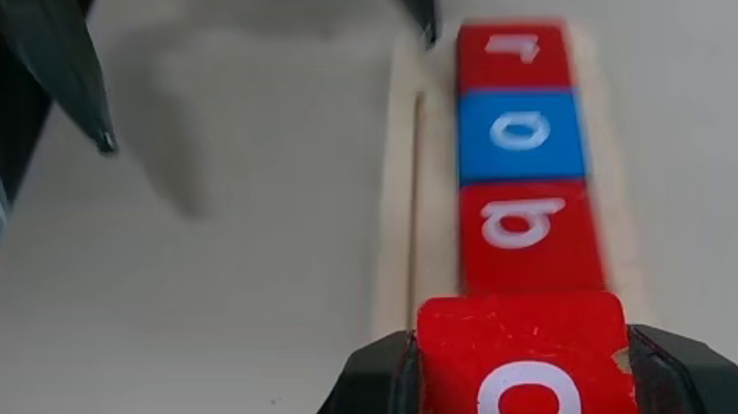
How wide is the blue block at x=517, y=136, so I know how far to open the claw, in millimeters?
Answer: Best guess: 31 millimeters.
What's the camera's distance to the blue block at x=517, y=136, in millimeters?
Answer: Looks like 168 millimeters.
